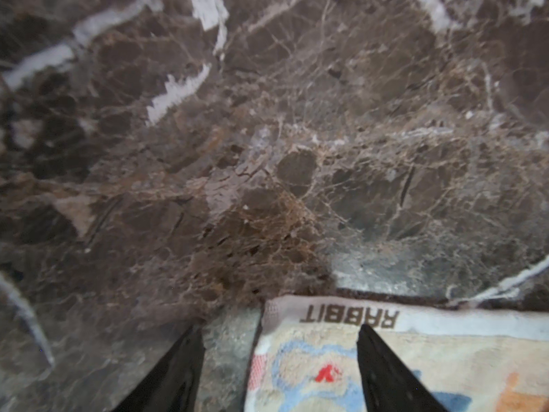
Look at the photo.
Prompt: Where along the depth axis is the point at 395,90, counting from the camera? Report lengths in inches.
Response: 3.6

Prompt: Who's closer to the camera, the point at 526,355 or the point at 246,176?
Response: point at 246,176

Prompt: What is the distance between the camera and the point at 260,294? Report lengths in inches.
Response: 4.0

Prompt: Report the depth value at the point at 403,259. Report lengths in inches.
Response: 4.2

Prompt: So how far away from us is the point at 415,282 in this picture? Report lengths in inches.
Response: 4.3

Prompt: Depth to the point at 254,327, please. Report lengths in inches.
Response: 4.1

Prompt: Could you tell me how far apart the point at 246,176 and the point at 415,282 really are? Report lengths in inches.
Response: 3.6

